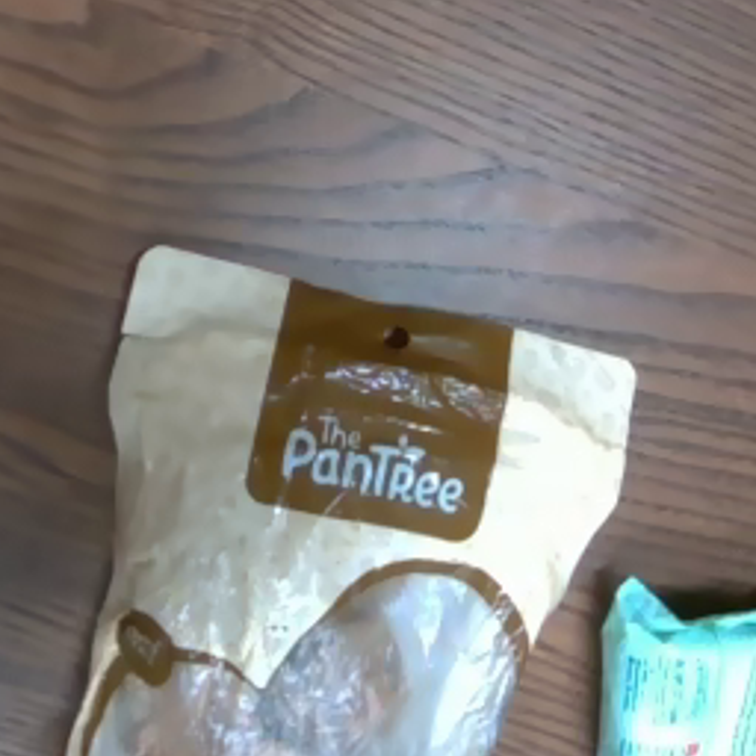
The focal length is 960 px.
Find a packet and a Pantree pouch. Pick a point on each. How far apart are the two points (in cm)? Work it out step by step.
Packet: at (722, 683), depth ≈ 28.9 cm
Pantree pouch: at (373, 447), depth ≈ 27.0 cm
Gap in the image plane ≈ 13.0 cm
Depth gap = 28.9 − 27.0 = 1.9 cm
Distance = √(gap in the image plane² + depth gap²) = √(13.0² + 1.9²) = 13.1 cm
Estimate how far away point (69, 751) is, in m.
0.277
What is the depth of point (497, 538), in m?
0.282
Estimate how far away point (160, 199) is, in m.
0.287
